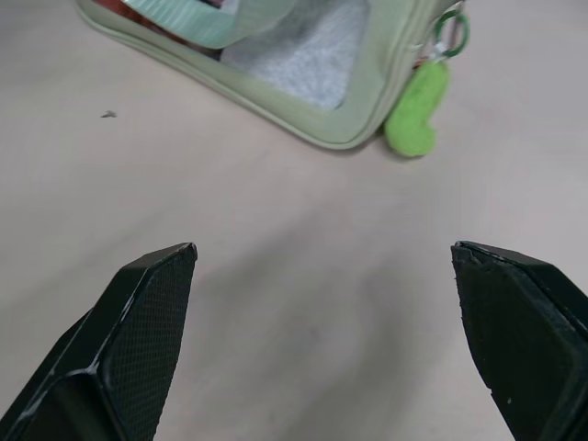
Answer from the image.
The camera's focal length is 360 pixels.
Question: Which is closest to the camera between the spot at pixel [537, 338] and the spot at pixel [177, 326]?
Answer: the spot at pixel [537, 338]

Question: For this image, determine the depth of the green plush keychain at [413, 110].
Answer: 22.2 centimeters

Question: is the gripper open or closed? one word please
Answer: open

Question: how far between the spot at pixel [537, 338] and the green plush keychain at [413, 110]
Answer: 18.4 centimeters

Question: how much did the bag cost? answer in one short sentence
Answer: i can't tell the bag's price from a photo.

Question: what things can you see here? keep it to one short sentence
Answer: a pale green bag with clear panels, a fuzzy green charm hanging off it, a light flat surface and two black gripper fingers.

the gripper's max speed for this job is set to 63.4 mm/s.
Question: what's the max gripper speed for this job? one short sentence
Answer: the max gripper speed is set to 63.4 mm/s.

